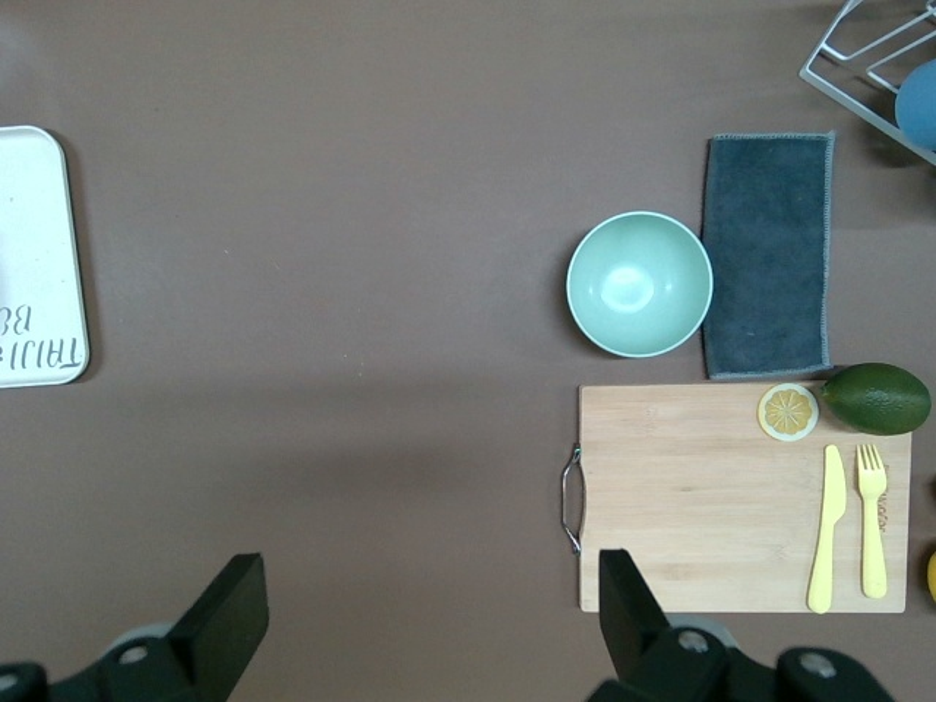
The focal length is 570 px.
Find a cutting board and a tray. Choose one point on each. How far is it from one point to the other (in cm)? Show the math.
Cutting board: at (704, 497), depth ≈ 57.2 cm
Tray: at (35, 247), depth ≈ 58.9 cm
Offset across the image ≈ 74.1 cm
Depth offset = 58.9 − 57.2 = 1.7 cm
Total distance = √(offset across the image² + depth offset²) = √(74.1² + 1.7²) = 74.1 cm
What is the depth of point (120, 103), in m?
0.577
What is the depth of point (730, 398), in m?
0.566
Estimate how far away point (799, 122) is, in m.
0.553
